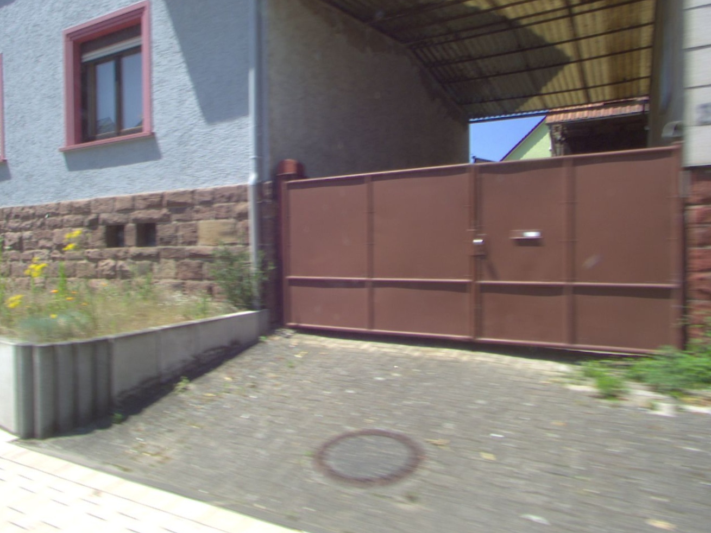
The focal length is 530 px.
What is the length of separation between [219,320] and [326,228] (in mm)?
1489

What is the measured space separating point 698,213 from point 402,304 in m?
2.49

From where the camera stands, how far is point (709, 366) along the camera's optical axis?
4206 millimetres

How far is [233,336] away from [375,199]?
2.01 m

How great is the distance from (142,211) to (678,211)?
19.6 ft

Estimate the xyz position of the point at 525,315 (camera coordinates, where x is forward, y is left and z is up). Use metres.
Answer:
(4.91, -1.49, -0.42)

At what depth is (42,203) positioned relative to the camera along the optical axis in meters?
7.99

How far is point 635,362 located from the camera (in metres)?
4.65

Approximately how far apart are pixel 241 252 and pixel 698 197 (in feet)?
14.1

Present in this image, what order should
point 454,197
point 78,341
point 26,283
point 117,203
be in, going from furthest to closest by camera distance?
point 26,283 > point 117,203 > point 454,197 > point 78,341

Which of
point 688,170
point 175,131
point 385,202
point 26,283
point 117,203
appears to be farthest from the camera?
point 26,283

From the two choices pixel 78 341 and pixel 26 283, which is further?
pixel 26 283

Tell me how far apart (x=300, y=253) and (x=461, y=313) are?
1.89m

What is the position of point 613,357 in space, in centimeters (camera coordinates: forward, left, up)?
(503, -228, -78)

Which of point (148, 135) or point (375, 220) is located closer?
point (375, 220)

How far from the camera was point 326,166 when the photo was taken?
23.8 ft

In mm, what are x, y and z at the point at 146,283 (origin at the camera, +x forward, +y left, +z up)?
(6024, 2445, -191)

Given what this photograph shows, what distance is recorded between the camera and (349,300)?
5.69 metres

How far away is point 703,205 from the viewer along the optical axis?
4.36 metres

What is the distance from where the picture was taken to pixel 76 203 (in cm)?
755

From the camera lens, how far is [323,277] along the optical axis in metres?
5.84

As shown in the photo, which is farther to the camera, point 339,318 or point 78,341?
point 339,318

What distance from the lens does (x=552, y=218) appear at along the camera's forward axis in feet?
15.8
